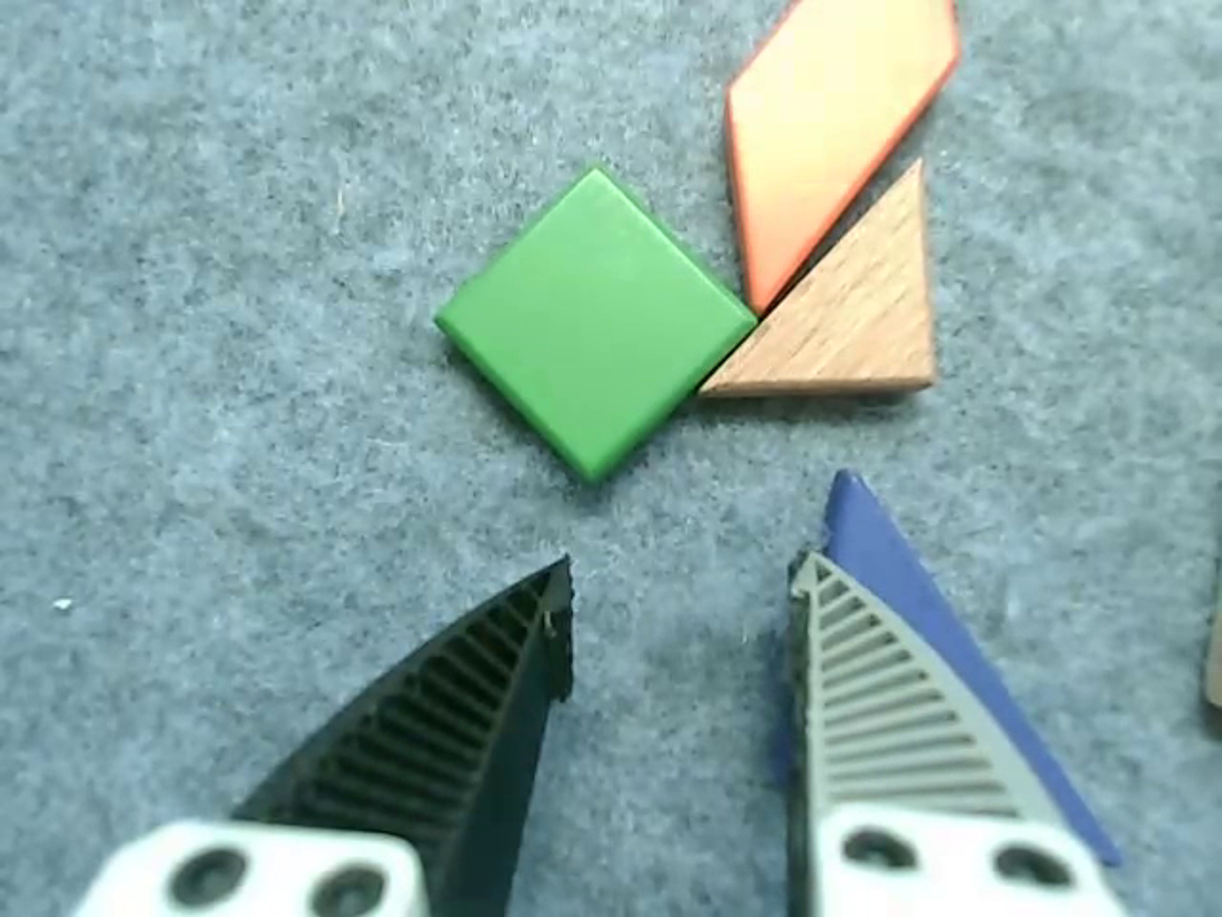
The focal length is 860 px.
Q: Counting pixel columns from the left edge, does the green square near (596, 325) sit in a lower-numbered column than the dark blue triangle near (867, 545)?
a: yes
b: no
A: a: yes
Q: If the gripper ignored the item closer to the image's bottom edge, which of the tan triangle near (850, 329) or the orange parallelogram near (825, 100) would it pick?
a: the tan triangle
b: the orange parallelogram
A: b: the orange parallelogram
Q: Leave the rightmost of the two items and take the other. Which one gets taken, the tan triangle near (850, 329) or the green square near (596, 325)?
a: the tan triangle
b: the green square
A: b: the green square
Q: If the photo were rotated 90 degrees clockwise, which would be further right: the orange parallelogram near (825, 100) or the tan triangle near (850, 329)?
a: the orange parallelogram
b: the tan triangle
A: a: the orange parallelogram
